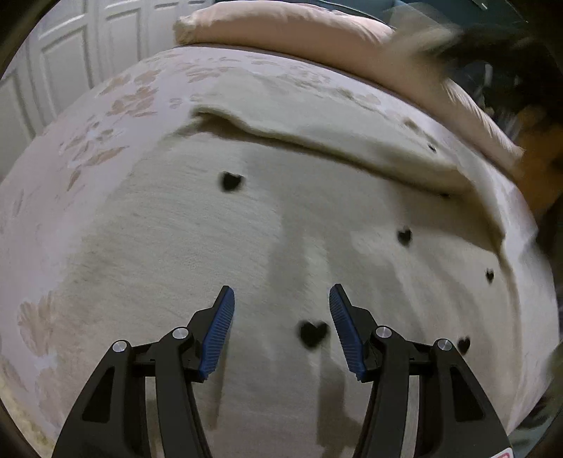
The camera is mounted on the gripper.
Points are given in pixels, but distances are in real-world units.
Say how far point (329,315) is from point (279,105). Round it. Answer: ~29 cm
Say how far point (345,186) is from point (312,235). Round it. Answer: ~8 cm
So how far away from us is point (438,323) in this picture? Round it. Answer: ~15 cm
